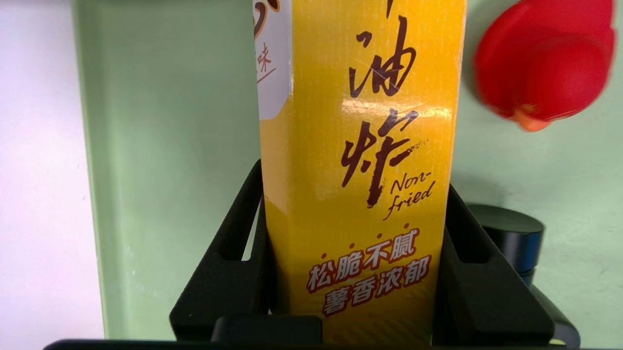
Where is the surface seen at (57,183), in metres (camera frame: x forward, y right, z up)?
(0.188, -0.154, -0.004)

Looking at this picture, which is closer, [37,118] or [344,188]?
[344,188]

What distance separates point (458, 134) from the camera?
143 millimetres

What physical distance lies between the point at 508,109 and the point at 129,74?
0.580 feet

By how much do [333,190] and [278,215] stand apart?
0.053 ft

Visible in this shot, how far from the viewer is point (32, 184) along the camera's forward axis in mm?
192

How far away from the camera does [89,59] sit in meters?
0.165

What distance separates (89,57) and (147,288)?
0.443 ft

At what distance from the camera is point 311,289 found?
0.079 metres

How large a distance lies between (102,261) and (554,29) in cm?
25.0

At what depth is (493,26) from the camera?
118 millimetres

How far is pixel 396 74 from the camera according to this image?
0.235 feet

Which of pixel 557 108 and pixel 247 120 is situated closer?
pixel 557 108

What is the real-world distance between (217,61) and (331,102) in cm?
10.7

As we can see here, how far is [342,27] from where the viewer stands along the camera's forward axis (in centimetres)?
6.6

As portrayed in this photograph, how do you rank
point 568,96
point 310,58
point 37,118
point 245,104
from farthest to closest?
point 37,118, point 245,104, point 568,96, point 310,58

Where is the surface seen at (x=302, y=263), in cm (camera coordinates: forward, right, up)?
(7.7, -0.3, -2.1)

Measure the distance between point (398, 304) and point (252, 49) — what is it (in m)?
0.127

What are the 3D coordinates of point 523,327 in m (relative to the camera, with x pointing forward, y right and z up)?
(0.066, 0.044, -0.032)

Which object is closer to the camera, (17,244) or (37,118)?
(37,118)

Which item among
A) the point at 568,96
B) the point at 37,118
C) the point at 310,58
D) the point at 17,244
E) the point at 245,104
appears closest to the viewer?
the point at 310,58

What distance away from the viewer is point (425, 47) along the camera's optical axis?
72mm

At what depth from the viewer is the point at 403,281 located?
8.6 centimetres
